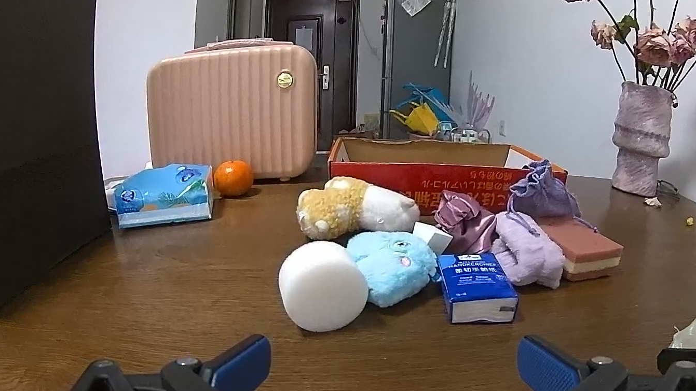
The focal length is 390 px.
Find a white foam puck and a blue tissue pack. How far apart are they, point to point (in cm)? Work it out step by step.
White foam puck: pixel (324, 290), depth ≈ 25.7 cm
Blue tissue pack: pixel (479, 292), depth ≈ 28.6 cm
Offset across the image ≈ 11.1 cm
Depth offset = 28.6 − 25.7 = 2.9 cm
Distance = √(offset across the image² + depth offset²) = √(11.1² + 2.9²) = 11.5 cm
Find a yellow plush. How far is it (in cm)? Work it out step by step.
Position in the image: (350, 206)
Opposite edges: (297, 212), (412, 200)
Apparent size = √((412 − 297)² + (212 − 200)²) = 116 px
Real size ≈ 12.4 cm
Distance from the camera = focal length × real size / apparent size = 390 × 12.4 / 116 = 41.7 cm
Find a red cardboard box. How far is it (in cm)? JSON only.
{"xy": [419, 170], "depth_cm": 48.6}
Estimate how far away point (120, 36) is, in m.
2.082
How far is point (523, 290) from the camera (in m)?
0.339
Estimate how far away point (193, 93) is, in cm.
55.3
